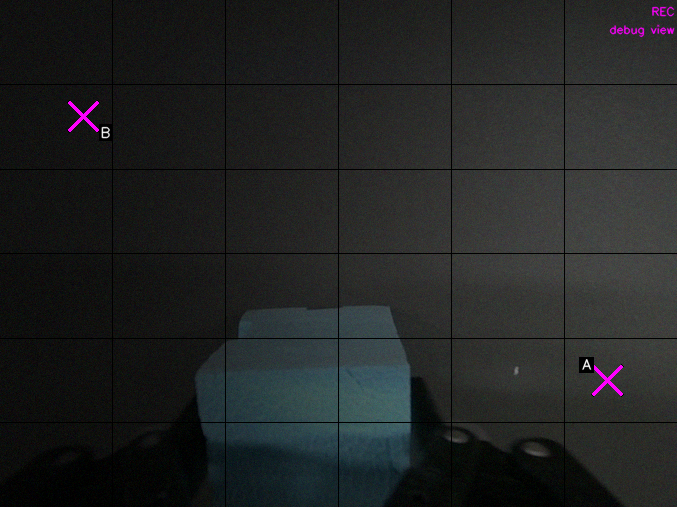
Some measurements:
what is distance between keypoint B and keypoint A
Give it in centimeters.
24.5 centimetres
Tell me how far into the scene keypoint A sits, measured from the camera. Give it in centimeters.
17.9 centimetres
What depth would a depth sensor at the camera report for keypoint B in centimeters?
15.9 centimetres
